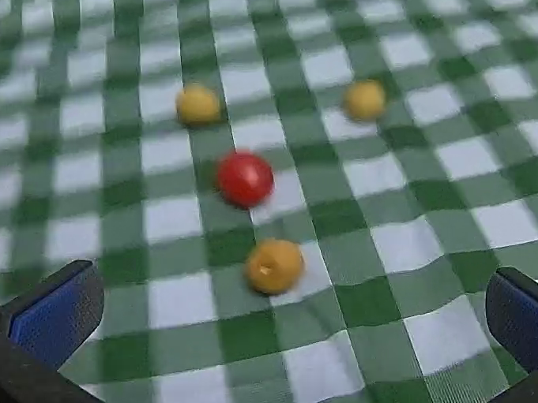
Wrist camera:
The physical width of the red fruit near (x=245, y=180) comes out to three centimetres.
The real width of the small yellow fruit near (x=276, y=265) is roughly three centimetres.
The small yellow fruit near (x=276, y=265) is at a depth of twenty-seven centimetres.
